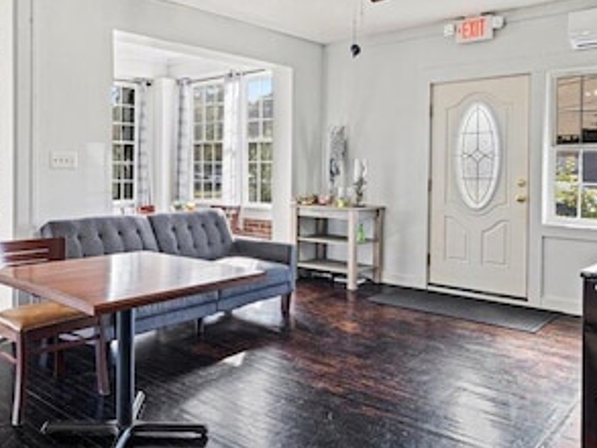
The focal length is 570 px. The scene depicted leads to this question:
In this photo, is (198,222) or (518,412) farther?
(198,222)

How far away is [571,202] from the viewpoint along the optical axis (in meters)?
5.26

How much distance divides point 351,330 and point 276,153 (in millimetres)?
2571

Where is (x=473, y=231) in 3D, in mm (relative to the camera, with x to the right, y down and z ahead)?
(1643, 40, 5748)

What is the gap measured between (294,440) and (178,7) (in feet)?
12.2

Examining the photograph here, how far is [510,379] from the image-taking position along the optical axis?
369 cm

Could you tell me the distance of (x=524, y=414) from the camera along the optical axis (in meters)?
3.21

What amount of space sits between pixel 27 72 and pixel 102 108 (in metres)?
0.66

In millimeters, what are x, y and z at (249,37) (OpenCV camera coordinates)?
(-507, -1892, 5600)

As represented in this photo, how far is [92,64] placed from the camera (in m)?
4.15

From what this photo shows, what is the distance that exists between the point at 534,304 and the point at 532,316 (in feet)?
1.04

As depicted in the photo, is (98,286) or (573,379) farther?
(573,379)

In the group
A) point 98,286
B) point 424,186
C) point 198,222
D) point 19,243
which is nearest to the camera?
point 98,286

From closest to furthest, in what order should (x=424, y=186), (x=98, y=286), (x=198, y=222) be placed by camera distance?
(x=98, y=286) < (x=198, y=222) < (x=424, y=186)

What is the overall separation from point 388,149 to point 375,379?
3175mm

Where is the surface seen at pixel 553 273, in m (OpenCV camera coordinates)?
(2.18, 0.40, 5.34)

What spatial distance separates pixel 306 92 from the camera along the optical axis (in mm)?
6419

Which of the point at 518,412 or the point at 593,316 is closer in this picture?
the point at 593,316

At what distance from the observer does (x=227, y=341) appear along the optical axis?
4191 millimetres

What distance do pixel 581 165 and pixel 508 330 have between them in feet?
5.29

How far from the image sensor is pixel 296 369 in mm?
3686

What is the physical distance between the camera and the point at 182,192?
7469mm

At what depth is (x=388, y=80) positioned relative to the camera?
6127mm
